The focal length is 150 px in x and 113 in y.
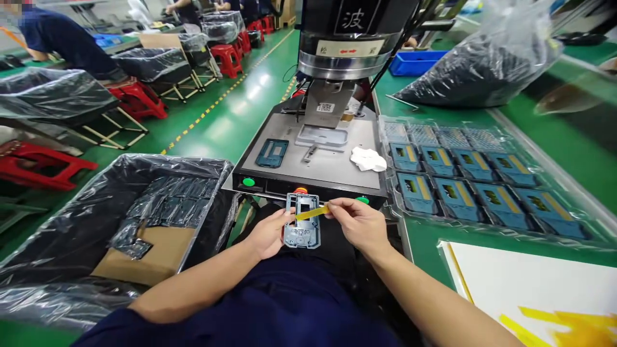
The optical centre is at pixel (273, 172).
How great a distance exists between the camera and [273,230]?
27.4cm

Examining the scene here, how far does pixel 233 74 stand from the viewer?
2.581m

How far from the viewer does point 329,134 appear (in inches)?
18.99

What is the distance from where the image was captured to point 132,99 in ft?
6.362

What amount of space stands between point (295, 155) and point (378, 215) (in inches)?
11.27

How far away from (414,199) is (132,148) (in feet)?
7.698

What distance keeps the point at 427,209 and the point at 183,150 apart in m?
2.174

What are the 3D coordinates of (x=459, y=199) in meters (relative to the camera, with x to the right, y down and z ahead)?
(0.445, 0.085, 0.362)

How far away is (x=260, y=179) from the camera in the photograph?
43.2 cm

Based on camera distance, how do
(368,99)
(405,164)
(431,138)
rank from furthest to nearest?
(368,99) > (431,138) > (405,164)

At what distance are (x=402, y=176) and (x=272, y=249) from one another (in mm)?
408

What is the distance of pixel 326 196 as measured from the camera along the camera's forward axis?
38.6 cm

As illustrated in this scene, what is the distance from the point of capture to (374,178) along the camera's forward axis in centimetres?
39.4

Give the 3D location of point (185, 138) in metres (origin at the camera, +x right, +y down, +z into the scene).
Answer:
(-1.074, -0.552, 1.842)

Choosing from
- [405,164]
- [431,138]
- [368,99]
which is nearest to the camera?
[405,164]

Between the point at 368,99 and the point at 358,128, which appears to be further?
the point at 368,99

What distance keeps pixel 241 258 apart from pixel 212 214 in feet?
0.958

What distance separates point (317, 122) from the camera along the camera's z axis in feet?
1.289

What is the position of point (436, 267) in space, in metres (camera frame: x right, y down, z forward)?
(0.330, 0.256, 0.305)

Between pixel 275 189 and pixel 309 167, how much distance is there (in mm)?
128

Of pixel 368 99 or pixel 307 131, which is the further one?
pixel 368 99

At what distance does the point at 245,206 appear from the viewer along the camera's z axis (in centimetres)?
106.2
